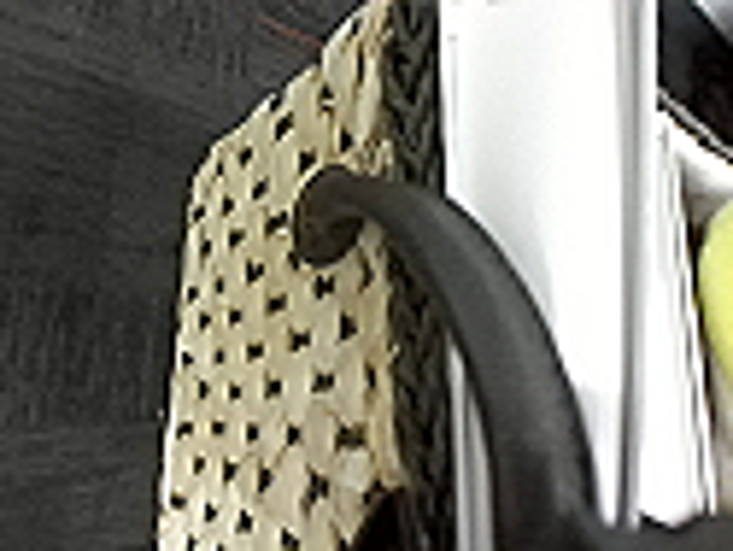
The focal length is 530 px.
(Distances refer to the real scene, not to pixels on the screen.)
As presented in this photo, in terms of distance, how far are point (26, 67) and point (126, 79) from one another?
10.4cm

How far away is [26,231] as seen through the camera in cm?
59.3

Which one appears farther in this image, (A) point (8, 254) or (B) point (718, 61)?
(B) point (718, 61)

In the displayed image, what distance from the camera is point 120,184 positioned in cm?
65.6

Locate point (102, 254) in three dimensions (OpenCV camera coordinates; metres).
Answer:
(-0.312, -0.024, 0.638)

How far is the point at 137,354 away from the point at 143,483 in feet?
0.521

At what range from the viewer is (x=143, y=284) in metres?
0.664

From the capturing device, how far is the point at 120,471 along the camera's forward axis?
0.635m

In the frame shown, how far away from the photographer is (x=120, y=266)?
0.649 m

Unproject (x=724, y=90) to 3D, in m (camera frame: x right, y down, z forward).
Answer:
(1.175, -0.608, 1.678)

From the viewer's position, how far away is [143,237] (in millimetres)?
668

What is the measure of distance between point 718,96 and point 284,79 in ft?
5.014

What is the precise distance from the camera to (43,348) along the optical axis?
0.594 meters

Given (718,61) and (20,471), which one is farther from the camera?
(718,61)

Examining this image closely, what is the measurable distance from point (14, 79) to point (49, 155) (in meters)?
0.086

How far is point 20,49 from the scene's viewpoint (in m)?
0.603

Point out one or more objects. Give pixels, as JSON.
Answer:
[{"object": "white panel", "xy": [536, 249]}, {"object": "dark loop handle", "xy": [477, 325]}]
